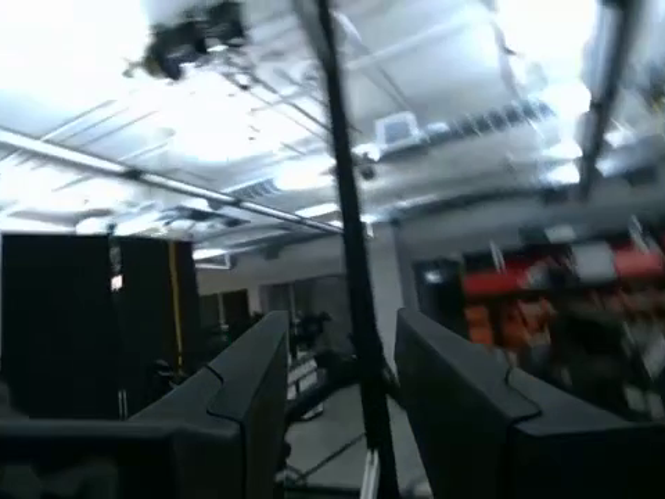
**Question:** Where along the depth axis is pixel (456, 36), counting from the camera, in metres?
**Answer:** In camera coordinates, pixel (456, 36) has a depth of 2.6 m.

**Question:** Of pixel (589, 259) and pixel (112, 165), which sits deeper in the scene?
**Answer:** Between pixel (589, 259) and pixel (112, 165), the one lying at greater depth is pixel (112, 165).

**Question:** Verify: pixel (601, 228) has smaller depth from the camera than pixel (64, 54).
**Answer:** Nope.

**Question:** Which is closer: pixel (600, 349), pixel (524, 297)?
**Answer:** From the camera's viewpoint, the closer of pixel (600, 349) and pixel (524, 297) is pixel (600, 349).

